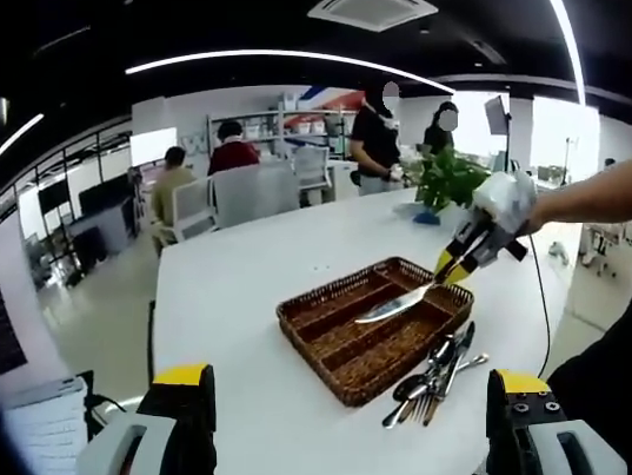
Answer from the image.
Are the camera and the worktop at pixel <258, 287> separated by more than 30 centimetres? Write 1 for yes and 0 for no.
1
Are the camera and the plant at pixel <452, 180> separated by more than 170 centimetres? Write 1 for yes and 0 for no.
0
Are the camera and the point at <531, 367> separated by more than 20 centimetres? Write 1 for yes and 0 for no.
1
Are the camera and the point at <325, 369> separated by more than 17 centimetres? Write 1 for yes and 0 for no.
1
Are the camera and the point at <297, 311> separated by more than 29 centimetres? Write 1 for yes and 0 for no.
1
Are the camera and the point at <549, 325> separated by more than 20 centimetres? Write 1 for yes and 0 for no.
1
